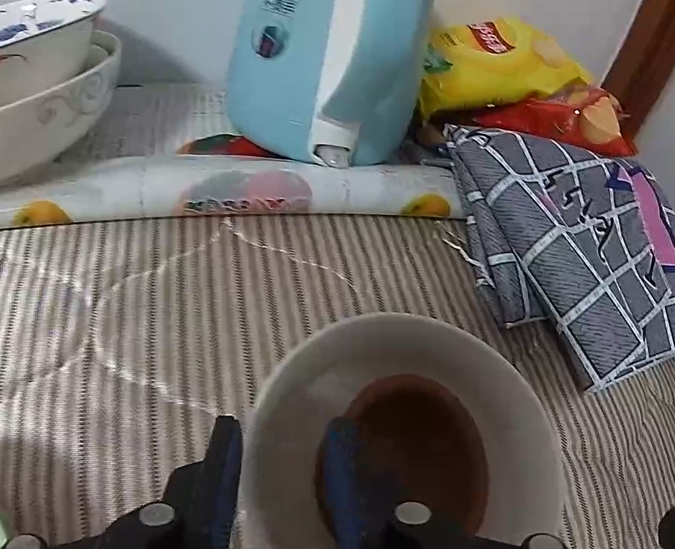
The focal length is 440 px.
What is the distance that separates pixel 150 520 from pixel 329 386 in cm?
9.8

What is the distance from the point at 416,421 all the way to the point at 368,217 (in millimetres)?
167

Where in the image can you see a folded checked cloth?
[593,264]

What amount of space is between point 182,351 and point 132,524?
143mm

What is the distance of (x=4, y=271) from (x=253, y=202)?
0.153m

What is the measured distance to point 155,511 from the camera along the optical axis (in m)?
0.070

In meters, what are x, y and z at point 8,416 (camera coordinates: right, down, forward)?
(-0.150, 0.062, 0.154)

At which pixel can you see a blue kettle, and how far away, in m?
(333,27), 0.232 m

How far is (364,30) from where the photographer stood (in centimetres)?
19.0

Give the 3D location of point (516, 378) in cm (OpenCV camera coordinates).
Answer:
(7.4, 4.0, 16.7)

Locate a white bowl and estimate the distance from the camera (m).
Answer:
(521, 408), 0.163 m

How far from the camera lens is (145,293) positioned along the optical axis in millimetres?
216

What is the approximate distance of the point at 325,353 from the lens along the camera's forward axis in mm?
159

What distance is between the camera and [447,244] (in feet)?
0.995

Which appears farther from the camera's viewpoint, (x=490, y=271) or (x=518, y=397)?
(x=490, y=271)

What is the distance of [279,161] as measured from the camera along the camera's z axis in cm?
29.7

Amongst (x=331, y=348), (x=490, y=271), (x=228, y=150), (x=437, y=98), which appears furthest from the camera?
(x=437, y=98)

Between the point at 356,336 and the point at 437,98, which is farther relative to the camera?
the point at 437,98

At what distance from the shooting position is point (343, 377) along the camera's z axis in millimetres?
164

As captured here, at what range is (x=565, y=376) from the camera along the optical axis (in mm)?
258

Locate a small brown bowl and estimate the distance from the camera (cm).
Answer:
[423, 452], 15.8 cm
